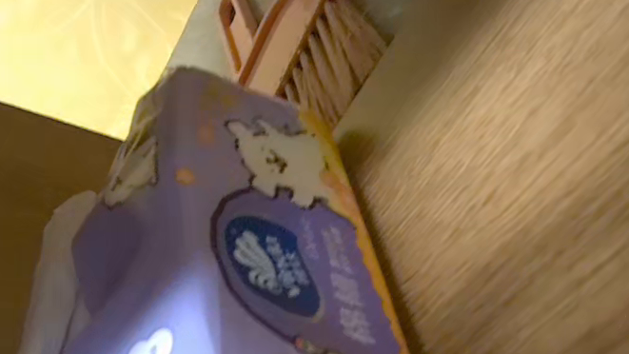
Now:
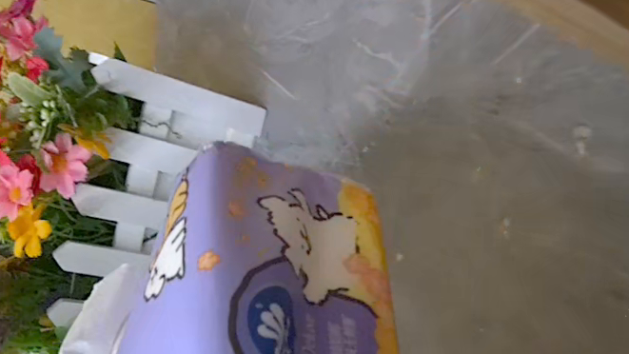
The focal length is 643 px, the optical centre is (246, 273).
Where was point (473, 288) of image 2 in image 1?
out of view
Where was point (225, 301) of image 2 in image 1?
moved
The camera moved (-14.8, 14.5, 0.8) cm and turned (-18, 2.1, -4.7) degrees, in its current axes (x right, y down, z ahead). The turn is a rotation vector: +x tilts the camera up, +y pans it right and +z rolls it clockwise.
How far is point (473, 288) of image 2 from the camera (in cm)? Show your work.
Same point in image 1: out of view, so can't triangulate
Depth by eye ≈ 27.1 cm
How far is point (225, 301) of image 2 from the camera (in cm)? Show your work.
Same point in image 1: it moved, so can't triangulate
Depth by eye ≈ 11.3 cm
